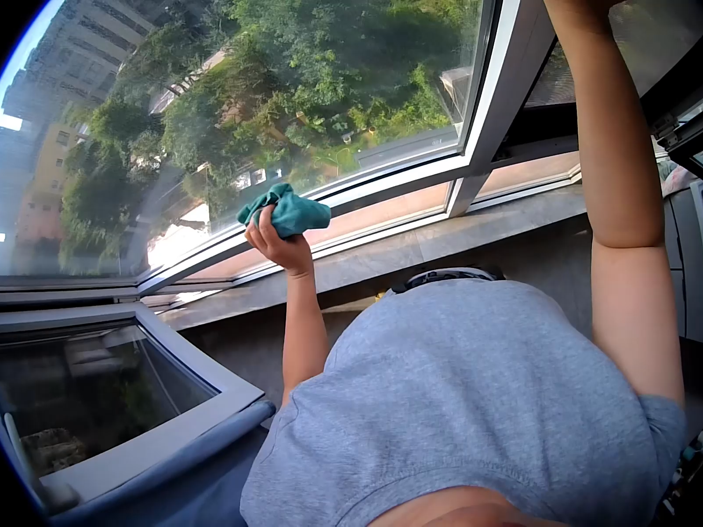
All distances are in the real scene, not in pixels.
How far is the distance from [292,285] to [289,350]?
11.8 cm

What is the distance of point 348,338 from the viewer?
281 mm

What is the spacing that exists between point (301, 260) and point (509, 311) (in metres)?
0.340

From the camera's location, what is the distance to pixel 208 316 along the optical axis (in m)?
1.270

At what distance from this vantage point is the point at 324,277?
43.38 inches

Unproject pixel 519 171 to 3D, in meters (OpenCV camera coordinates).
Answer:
(0.694, -0.386, 0.918)

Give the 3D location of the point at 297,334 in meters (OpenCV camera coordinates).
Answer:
(-0.096, 0.123, 0.455)

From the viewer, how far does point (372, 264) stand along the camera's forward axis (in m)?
1.057

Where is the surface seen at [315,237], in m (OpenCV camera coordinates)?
(-0.141, -0.104, 1.060)

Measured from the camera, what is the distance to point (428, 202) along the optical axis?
982 mm

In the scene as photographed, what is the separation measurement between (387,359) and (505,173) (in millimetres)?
1033

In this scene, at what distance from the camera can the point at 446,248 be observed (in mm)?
981

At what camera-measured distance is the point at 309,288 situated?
0.478 metres

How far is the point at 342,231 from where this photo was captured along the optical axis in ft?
3.394

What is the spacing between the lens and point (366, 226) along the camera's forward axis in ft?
3.315
